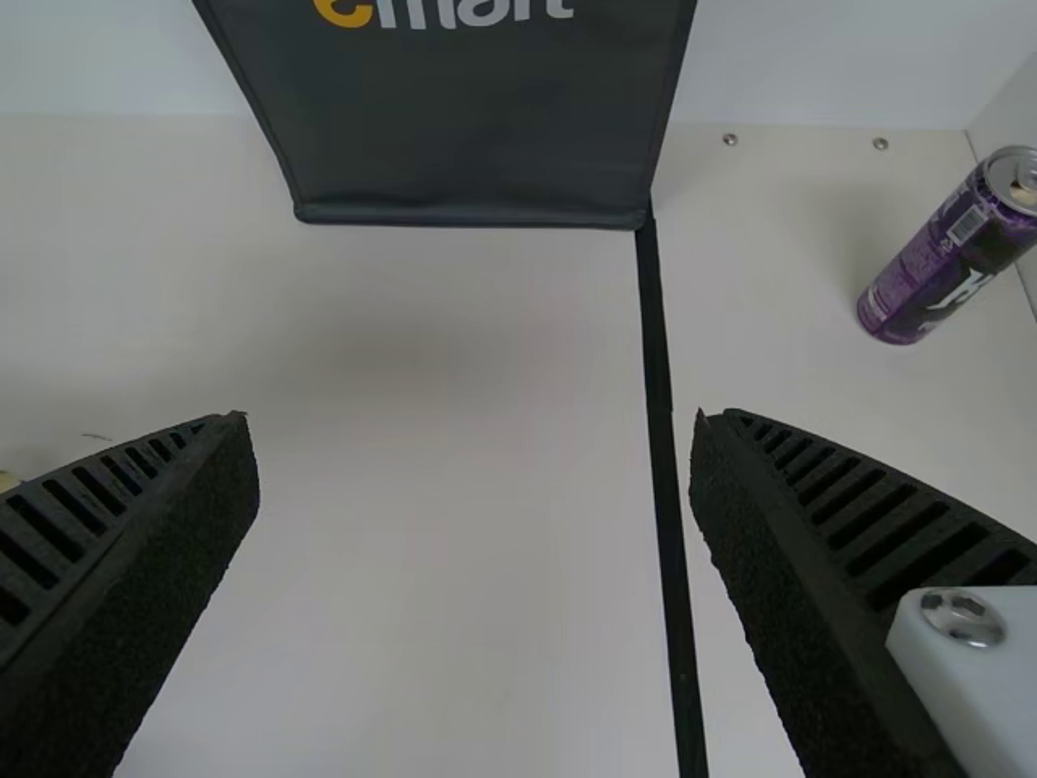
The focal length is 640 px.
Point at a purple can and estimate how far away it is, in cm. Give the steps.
Pixel: (981, 230)
Endpoints: (930, 220), (992, 277)
Size in the image = √((992 − 930)² + (277 − 220)²) = 84 px
True size ≈ 5.3 cm
Depth = focal length × true size / size in the image = 640 × 5.3 / 84 = 40.4 cm
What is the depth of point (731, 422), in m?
0.11
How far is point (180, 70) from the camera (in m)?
0.55
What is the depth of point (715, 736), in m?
0.38
